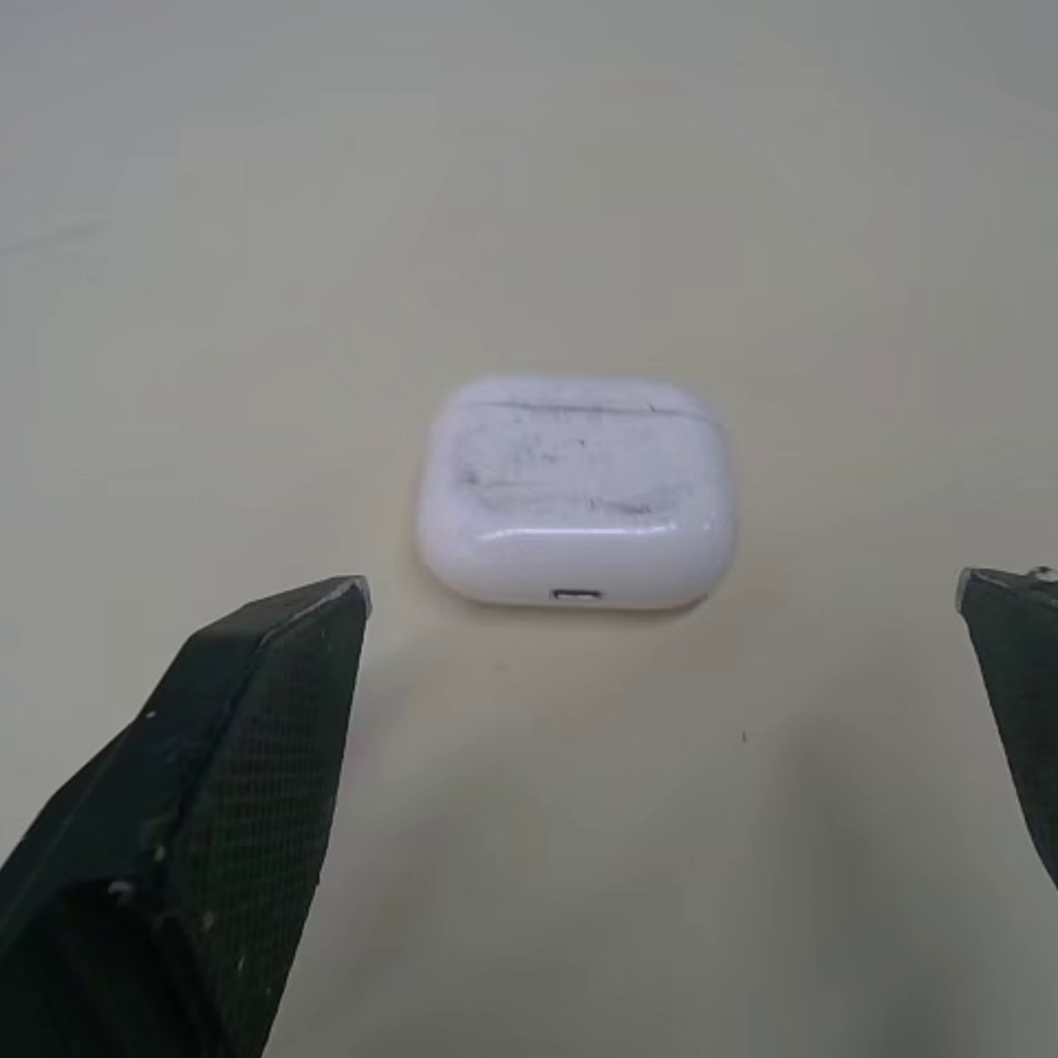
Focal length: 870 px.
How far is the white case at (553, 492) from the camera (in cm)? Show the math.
Real size ≈ 4.9 cm
Edges: (422, 492), (732, 492)
Size in the image = 732 - 422 = 310 px
Distance from the camera = focal length * real size / size in the image = 870 * 4.9 / 310 = 13.8 cm
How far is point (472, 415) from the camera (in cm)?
14.2
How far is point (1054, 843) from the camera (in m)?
0.079
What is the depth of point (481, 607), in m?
0.139
